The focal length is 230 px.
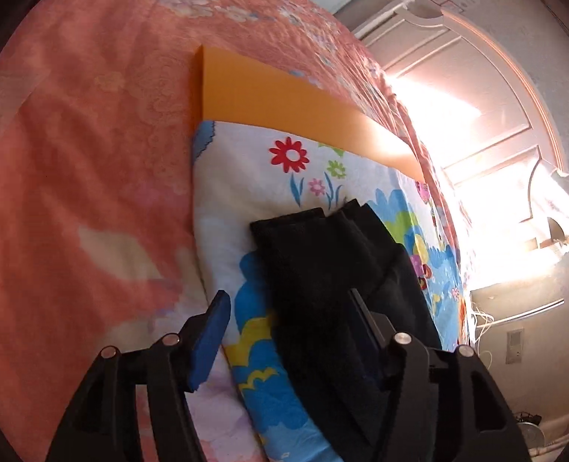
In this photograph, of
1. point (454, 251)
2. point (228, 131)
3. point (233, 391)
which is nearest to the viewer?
point (233, 391)

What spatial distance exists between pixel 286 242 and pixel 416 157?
60.0 centimetres

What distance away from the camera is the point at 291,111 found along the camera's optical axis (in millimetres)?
221

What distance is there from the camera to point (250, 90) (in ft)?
0.635

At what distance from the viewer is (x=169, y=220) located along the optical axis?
0.432 feet

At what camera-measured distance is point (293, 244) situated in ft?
0.506

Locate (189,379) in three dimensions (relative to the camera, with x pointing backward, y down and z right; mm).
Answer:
(-59, 49, -32)

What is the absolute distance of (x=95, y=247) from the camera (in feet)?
0.308

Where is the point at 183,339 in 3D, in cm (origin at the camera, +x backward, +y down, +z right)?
(-7.3, 4.0, -3.8)

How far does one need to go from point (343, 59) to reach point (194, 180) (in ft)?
2.350

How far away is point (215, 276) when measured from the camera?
133mm

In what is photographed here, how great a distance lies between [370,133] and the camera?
0.345 m

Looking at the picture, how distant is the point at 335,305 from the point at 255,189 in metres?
0.099

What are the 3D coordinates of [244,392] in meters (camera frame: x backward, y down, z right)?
(-0.113, 0.098, -0.025)

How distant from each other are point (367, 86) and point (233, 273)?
0.704 m

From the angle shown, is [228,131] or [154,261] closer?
[154,261]

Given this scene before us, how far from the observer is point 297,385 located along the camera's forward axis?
13.2 cm

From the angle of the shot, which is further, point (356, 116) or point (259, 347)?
point (356, 116)

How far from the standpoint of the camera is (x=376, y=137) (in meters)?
0.358

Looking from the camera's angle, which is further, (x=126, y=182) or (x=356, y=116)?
(x=356, y=116)

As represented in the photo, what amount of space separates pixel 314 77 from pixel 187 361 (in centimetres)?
40.5

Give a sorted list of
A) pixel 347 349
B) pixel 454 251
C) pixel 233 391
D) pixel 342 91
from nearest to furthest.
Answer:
1. pixel 233 391
2. pixel 347 349
3. pixel 342 91
4. pixel 454 251

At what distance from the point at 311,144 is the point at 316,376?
202mm
